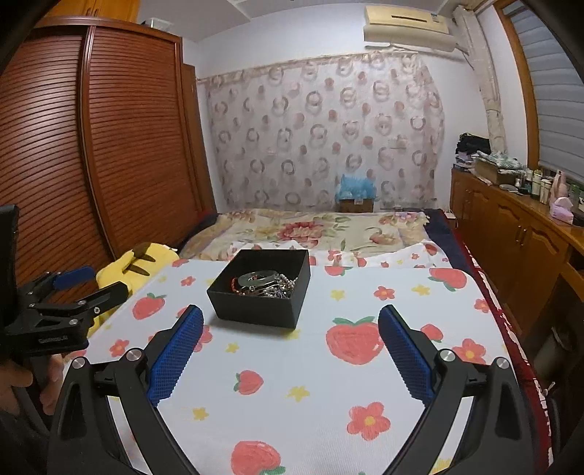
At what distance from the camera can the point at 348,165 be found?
78.11 inches

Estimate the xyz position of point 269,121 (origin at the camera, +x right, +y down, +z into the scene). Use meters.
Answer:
(-0.204, -1.210, 1.927)

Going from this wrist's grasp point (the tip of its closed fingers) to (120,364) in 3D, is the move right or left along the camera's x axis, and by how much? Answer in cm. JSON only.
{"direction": "left", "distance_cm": 6.2}

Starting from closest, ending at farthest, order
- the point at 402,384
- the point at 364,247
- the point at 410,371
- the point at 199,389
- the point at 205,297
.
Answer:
the point at 410,371 → the point at 402,384 → the point at 199,389 → the point at 205,297 → the point at 364,247

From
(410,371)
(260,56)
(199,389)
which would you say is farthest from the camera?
(260,56)

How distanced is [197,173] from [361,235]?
3.589 ft

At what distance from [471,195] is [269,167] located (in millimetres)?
1920

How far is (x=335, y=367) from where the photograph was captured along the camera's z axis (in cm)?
23.5

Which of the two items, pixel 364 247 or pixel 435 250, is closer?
pixel 435 250

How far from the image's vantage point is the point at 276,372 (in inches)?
9.44

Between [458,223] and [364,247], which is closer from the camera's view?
[364,247]

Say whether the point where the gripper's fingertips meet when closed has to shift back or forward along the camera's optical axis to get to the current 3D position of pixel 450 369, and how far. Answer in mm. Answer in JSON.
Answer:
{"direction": "back", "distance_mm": 76}

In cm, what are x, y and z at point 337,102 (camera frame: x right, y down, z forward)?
(42.3, -131.5, 171.4)

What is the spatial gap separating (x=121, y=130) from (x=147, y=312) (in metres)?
0.926

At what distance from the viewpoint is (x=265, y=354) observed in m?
0.265

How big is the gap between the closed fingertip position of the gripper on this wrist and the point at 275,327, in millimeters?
196

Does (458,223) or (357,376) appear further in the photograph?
(458,223)

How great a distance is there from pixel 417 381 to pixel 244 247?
1003 millimetres

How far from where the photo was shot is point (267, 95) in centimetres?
180.7

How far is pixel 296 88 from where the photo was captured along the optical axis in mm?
1721

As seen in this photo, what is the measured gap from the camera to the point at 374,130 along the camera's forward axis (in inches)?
69.30

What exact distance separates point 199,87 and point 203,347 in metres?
2.599

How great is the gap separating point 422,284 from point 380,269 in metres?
0.088

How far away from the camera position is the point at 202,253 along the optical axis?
1053 mm

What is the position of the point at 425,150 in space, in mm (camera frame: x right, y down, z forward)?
(1238, -880, 1660)

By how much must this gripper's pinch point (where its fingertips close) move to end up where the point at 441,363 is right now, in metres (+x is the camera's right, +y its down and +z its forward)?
(0.051, 0.004, -0.072)

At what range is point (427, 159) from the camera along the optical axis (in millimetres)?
1693
